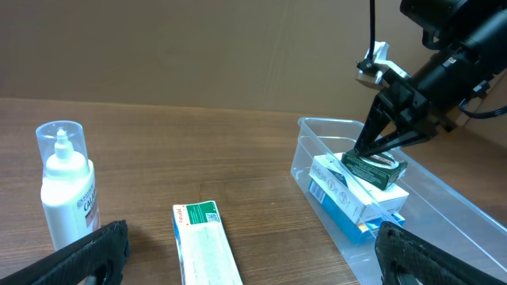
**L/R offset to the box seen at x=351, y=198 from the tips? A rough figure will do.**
I'd say 5in right.

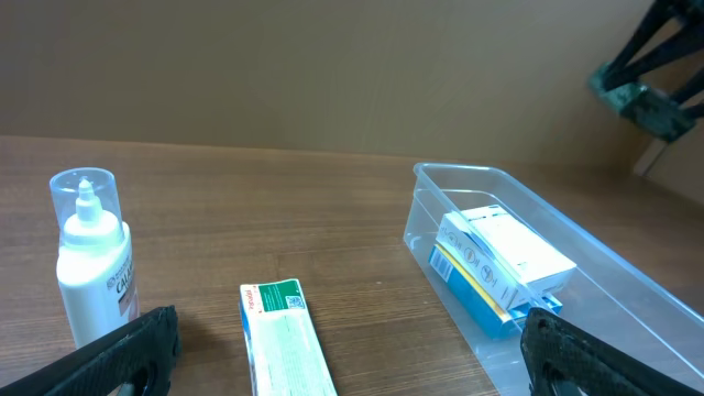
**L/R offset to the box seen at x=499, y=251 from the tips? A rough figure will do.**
I'd say 5in right.

